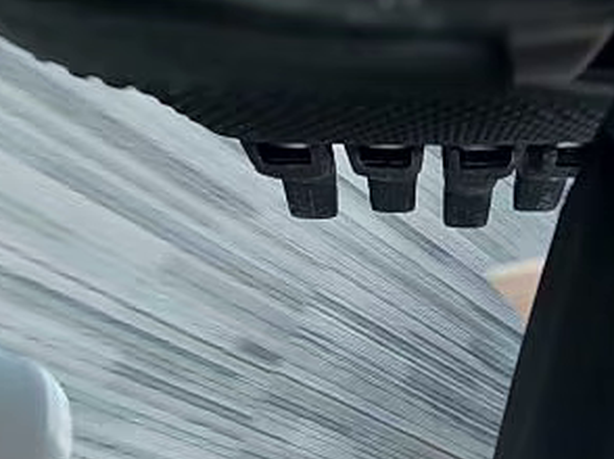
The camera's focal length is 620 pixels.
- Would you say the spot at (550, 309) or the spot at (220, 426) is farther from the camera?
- the spot at (220, 426)
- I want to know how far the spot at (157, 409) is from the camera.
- 0.62 metres
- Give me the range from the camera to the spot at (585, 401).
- 0.05 metres
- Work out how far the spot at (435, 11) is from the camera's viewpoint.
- 0.05 metres
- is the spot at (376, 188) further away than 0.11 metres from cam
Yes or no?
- yes
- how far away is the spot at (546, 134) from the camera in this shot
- 0.07 metres
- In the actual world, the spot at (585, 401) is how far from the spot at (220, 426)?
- 0.63 metres
